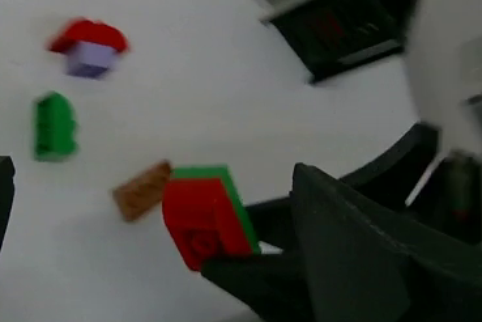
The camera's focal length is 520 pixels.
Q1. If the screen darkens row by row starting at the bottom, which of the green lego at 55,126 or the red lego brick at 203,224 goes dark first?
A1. the red lego brick

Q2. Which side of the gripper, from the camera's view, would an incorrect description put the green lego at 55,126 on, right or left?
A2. right

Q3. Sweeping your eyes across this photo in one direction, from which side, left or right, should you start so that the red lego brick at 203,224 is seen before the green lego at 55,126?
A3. right

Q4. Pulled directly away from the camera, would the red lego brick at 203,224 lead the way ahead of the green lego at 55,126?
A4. no

